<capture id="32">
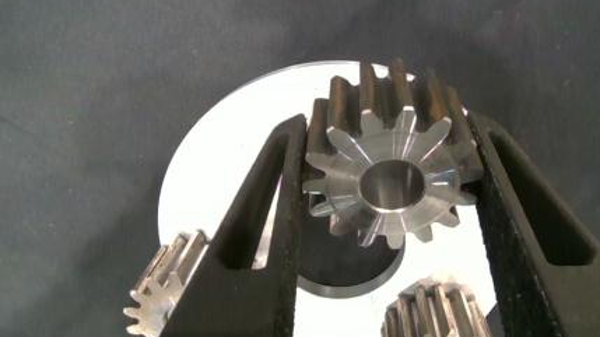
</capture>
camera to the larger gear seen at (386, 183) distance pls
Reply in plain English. Estimated at 4 inches.
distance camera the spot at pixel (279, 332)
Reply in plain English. The spot at pixel (279, 332) sits about 3 inches away.
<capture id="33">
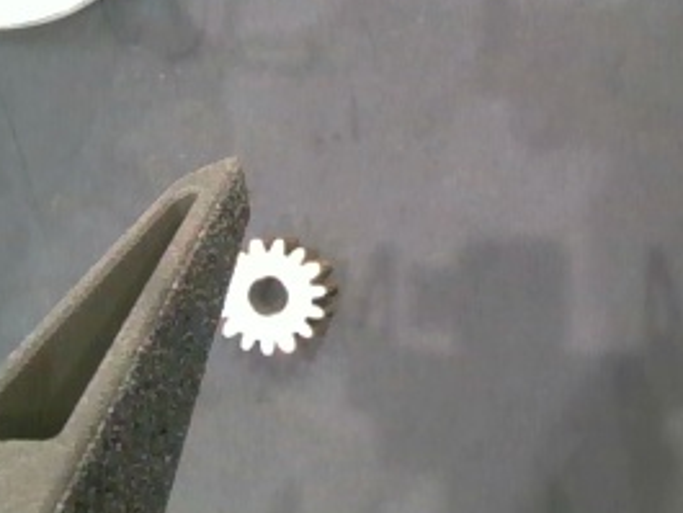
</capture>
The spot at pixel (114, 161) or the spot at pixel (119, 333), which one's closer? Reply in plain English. The spot at pixel (119, 333), it seems.
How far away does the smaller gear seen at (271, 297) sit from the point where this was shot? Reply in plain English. Maybe 13 inches.
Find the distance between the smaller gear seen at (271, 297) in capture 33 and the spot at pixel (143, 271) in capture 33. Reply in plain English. Straight line: 8 inches.
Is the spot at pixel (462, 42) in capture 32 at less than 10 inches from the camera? yep
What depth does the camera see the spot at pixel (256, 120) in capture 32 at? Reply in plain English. About 6 inches from the camera.
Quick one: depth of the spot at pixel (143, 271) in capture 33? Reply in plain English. I'd say 4 inches.
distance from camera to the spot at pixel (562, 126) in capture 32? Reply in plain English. I'd say 6 inches.
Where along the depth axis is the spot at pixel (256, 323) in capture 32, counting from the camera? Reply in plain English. Its depth is about 3 inches.
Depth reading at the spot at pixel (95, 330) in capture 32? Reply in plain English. 8 inches.
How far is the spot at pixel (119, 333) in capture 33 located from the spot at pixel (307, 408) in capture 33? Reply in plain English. The distance is about 10 inches.
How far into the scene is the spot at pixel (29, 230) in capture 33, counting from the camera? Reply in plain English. Its depth is about 14 inches.
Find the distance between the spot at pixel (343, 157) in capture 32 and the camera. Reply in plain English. 4 inches, roughly.
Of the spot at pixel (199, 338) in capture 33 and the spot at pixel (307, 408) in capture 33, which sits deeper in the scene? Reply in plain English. The spot at pixel (307, 408) in capture 33 is deeper.
